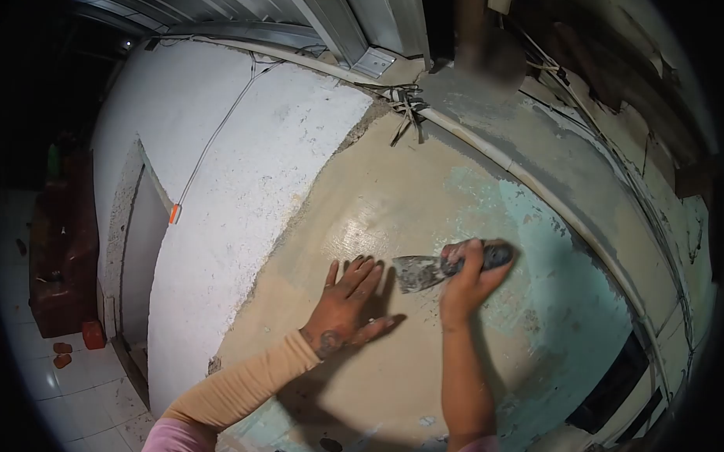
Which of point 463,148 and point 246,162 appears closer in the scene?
point 463,148

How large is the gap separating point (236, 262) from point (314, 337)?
0.303m

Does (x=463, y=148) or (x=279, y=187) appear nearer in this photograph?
(x=463, y=148)

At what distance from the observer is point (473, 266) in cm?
27.6

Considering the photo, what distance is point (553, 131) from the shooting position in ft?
1.137

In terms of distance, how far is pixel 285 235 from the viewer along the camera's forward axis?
1.513 ft

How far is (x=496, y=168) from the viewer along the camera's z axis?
1.229 feet

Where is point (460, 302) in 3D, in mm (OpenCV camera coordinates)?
(126, 98, 280)

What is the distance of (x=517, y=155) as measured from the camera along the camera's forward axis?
366 millimetres

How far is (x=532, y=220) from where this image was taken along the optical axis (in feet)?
1.173

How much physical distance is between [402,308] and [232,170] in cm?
49.5

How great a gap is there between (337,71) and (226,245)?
467mm

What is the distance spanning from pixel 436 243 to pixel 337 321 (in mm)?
210

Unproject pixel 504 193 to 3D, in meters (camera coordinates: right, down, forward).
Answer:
(0.254, -0.058, 0.371)

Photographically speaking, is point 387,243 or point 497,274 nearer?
point 497,274

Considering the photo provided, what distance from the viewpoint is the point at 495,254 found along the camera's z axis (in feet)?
0.898

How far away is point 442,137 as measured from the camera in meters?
0.401

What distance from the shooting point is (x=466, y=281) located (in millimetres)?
275

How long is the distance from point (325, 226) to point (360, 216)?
0.068 m

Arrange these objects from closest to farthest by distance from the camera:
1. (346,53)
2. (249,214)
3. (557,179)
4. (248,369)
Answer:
(248,369)
(557,179)
(346,53)
(249,214)

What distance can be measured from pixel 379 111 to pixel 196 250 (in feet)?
1.889

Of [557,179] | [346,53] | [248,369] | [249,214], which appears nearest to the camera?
[248,369]

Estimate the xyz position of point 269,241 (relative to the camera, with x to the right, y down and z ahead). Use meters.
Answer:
(-0.190, 0.033, 0.470)
